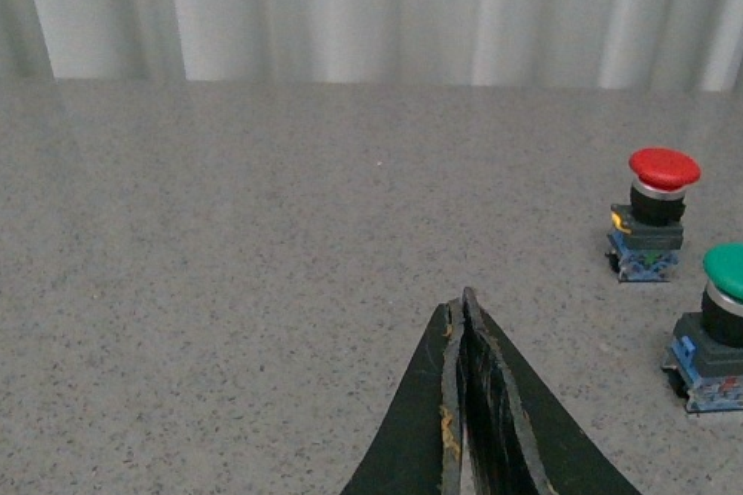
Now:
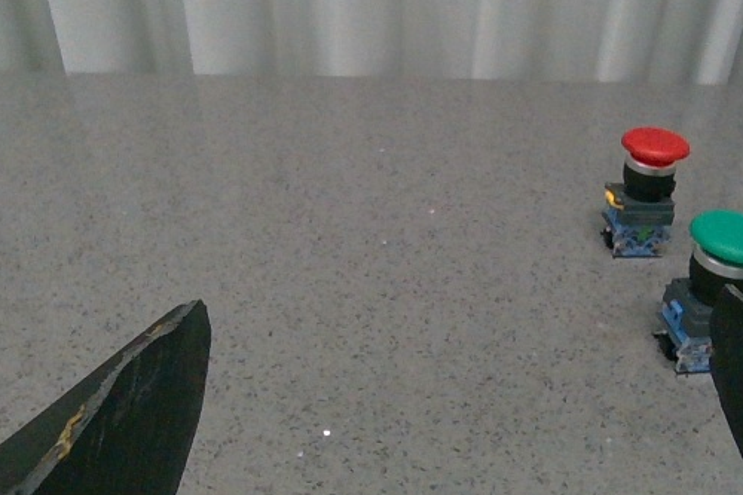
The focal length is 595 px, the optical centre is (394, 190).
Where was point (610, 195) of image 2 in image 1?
[616, 218]
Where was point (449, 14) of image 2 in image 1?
[448, 18]
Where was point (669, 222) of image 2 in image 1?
[678, 246]
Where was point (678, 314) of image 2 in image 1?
[689, 351]
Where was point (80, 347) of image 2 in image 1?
[62, 383]
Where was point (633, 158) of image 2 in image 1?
[641, 181]
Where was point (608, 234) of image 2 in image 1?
[614, 256]
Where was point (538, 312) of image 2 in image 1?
[542, 344]
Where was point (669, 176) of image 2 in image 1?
[678, 200]
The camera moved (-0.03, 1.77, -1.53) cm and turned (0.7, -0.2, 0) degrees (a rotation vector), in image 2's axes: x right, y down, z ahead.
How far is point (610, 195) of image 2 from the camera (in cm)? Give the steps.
In image 1: (616, 218)
Lens distortion: small
With the camera's turn undone = (616, 218) rotated by (-0.7, 0.2, 0) degrees = (619, 225)
Shift in y = 225 - 195 = 30 px
Pixels from centre = 225 - 190 = 35 px
Depth = (focal length * move down - pixels from centre * move ahead) / shift = (595 * 1.77 - 35 * (-1.53)) / 30 = (1053.15 - (-53.55)) / 30 = 1106.7 / 30 = 36.9 cm
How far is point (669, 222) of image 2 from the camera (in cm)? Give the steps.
In image 1: (678, 246)
Lens distortion: small
With the camera's turn undone = (678, 246) rotated by (-0.7, 0.2, 0) degrees = (681, 253)
Shift in y = 253 - 222 = 31 px
Pixels from centre = 253 - 190 = 63 px
Depth = (focal length * move down - pixels from centre * move ahead) / shift = (595 * 1.77 - 63 * (-1.53)) / 31 = (1053.15 - (-96.39)) / 31 = 1149.54 / 31 = 37.1 cm
